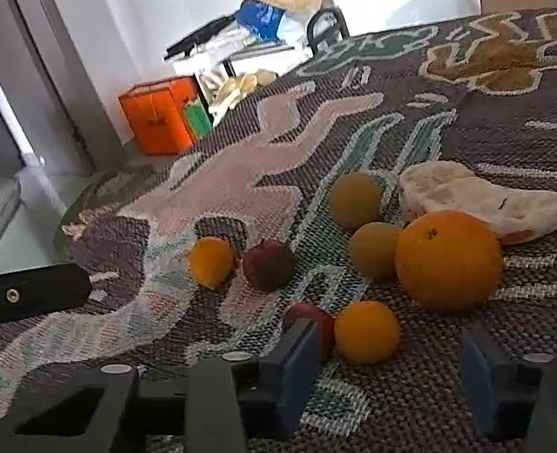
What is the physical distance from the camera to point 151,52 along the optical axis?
8.440ft

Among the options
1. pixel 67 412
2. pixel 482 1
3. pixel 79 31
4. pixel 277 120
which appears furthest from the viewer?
pixel 79 31

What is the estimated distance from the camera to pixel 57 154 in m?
3.060

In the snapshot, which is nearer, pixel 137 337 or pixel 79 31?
pixel 137 337

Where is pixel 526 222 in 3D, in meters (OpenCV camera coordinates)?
(0.103, -0.001, 0.217)

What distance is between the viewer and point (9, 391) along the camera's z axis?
28.1 cm

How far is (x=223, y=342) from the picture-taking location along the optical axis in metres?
0.252

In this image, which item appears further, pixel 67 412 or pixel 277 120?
pixel 277 120

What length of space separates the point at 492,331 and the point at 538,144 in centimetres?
13.3

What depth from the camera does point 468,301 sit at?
20.1cm

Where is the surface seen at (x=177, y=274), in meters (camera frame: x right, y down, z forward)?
(-0.057, 0.027, 0.312)

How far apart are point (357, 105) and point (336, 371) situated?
0.254 meters

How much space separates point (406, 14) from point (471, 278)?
157.4cm

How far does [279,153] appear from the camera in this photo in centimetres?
39.5

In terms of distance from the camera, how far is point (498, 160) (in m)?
0.283

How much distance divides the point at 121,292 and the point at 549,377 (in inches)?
11.13

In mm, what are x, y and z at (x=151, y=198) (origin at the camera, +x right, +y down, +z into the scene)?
(-95, -20, 408)

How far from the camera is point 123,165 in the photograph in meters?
2.862

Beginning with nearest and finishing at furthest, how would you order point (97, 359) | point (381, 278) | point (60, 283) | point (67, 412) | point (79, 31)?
point (67, 412) → point (60, 283) → point (381, 278) → point (97, 359) → point (79, 31)

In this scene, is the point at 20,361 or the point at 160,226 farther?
the point at 160,226

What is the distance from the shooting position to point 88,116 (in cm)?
278.4

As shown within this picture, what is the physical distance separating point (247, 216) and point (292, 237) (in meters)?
0.041

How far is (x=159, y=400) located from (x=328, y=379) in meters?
0.130
